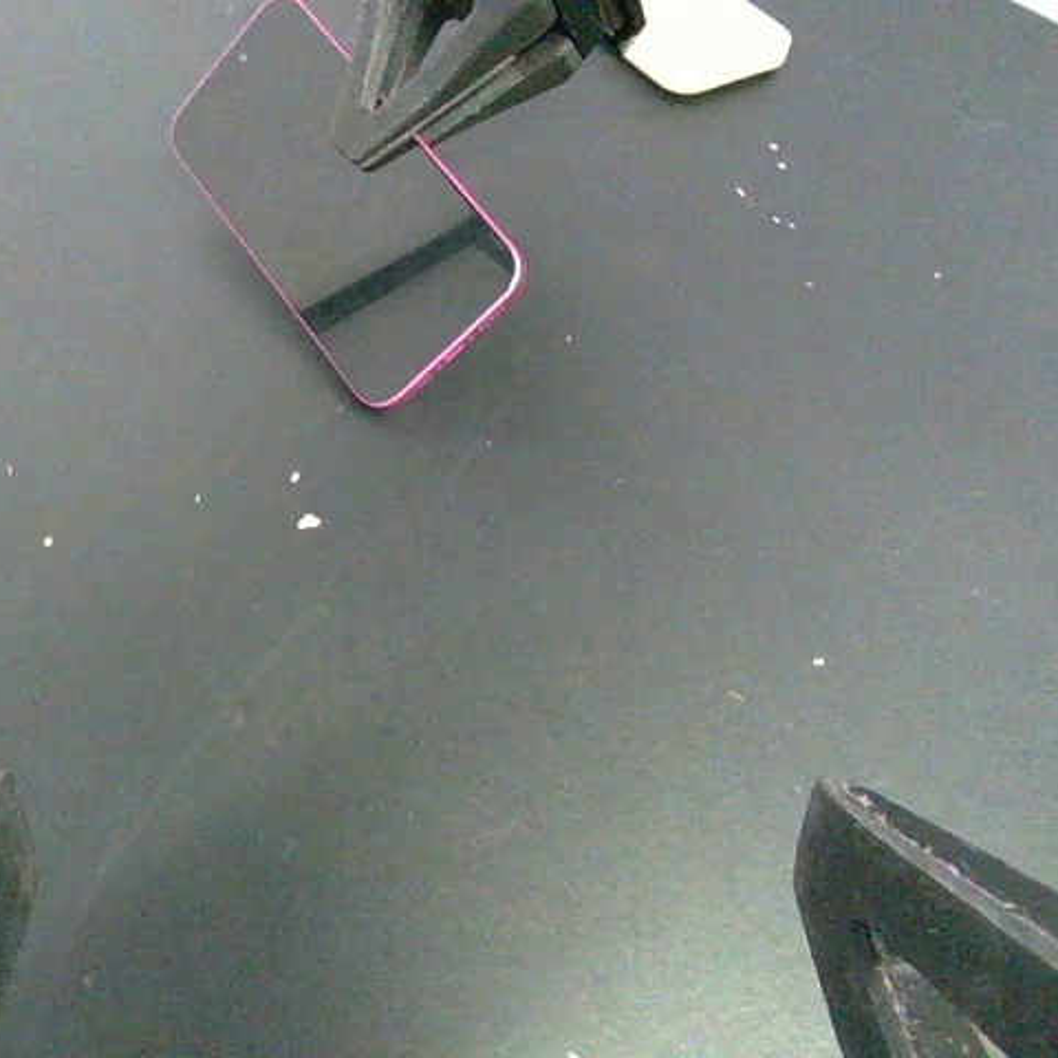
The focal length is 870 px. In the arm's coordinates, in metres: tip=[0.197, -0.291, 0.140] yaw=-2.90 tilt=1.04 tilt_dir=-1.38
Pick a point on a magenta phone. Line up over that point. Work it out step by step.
Magenta phone: at (389, 263)
Where the gripper would land: (371, 980)
Gap right in the picture: about -0.002 m
Gap up in the picture: about 0.208 m
Picture right, in the arm's axes = (cos(yaw), sin(yaw)) = (cos(-2.90), sin(-2.90)) = (-0.971, -0.239)
Picture up, in the arm's axes = (-sin(yaw), cos(yaw)) = (0.239, -0.971)
Move = gap right * picture right + gap up * picture up = -0.002 * (-0.971, -0.239) + 0.208 * (0.239, -0.971) = (0.052, -0.201) m
Goal = tip + move = (0.197, -0.291) + (0.052, -0.201) = (0.249, -0.492) m
Length of the move = sqrt(0.052^2 + (-0.201)^2) = 0.208 m
Lined up already (within 0.02 m)? 0.208 >= 0.02, so no
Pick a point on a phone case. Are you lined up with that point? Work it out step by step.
Phone case: at (505, 298)
Where the gripper would land: (371, 980)
Gap right in the picture: about 0.035 m
Gap up in the picture: about 0.188 m
Picture right, in the arm's axes = (cos(yaw), sin(yaw)) = (cos(-2.90), sin(-2.90)) = (-0.971, -0.239)
Picture up, in the arm's axes = (-sin(yaw), cos(yaw)) = (0.239, -0.971)
Move = gap right * picture right + gap up * picture up = 0.035 * (-0.971, -0.239) + 0.188 * (0.239, -0.971) = (0.011, -0.191) m
Goal = tip + move = (0.197, -0.291) + (0.011, -0.191) = (0.208, -0.482) m
Length of the move = sqrt(0.011^2 + (-0.191)^2) = 0.191 m
Lined up (within 0.02 m)? 0.191 >= 0.02, so no
